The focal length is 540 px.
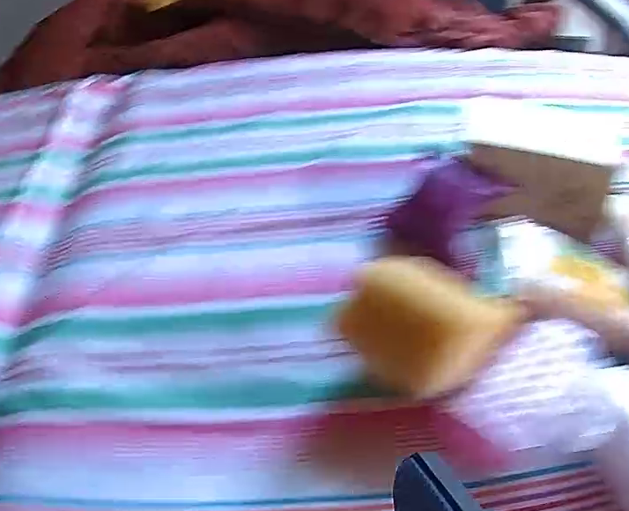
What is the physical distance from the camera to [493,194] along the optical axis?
0.970 ft

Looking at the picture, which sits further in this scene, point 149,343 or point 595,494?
point 149,343

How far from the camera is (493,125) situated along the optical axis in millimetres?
302

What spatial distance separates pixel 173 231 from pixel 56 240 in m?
0.08

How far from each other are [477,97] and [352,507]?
331 mm

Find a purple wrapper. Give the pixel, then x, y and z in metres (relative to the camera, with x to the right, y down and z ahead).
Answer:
(444, 206), at (0.071, -0.026, 0.286)

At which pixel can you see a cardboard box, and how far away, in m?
(550, 180), 0.298 m

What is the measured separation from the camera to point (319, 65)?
460mm

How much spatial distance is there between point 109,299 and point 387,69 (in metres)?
0.31

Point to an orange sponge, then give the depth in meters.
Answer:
(426,329), 0.200 meters

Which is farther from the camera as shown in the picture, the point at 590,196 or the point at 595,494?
the point at 590,196

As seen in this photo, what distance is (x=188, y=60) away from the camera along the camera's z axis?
0.54m

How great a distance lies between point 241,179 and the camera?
0.35 metres

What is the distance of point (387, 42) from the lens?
0.53 meters

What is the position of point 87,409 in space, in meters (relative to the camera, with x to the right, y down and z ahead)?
(-0.104, 0.072, 0.231)

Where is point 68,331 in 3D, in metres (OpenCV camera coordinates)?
(-0.130, 0.040, 0.265)

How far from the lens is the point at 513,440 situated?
0.20 metres

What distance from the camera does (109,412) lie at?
229 mm

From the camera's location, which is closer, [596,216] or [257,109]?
[596,216]

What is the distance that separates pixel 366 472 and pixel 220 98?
321mm
